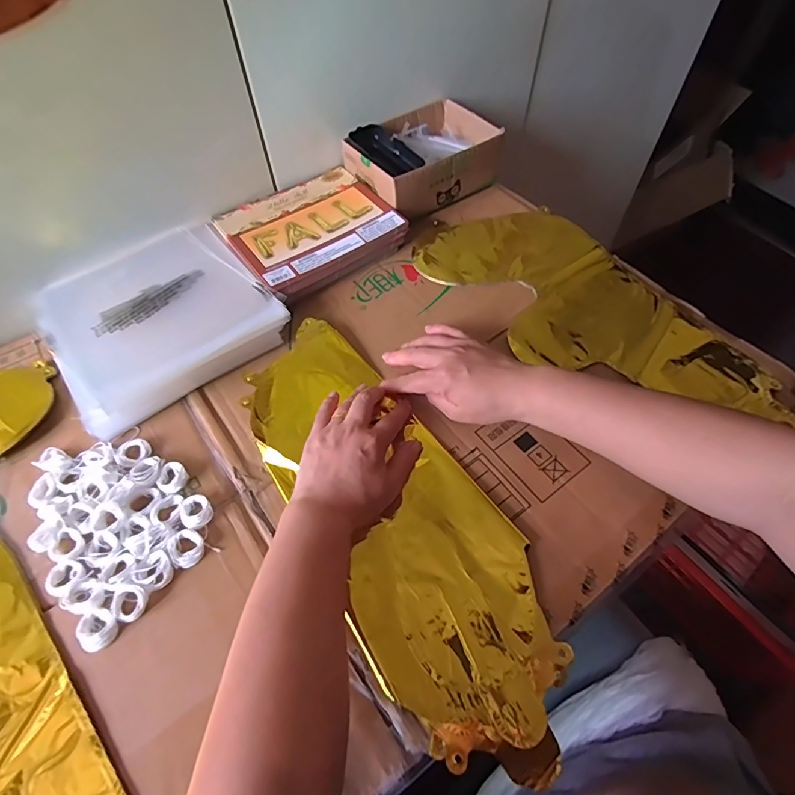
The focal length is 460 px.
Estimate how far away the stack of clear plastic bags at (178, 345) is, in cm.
50.3
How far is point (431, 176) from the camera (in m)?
0.603
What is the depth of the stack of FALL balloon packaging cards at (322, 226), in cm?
58.3
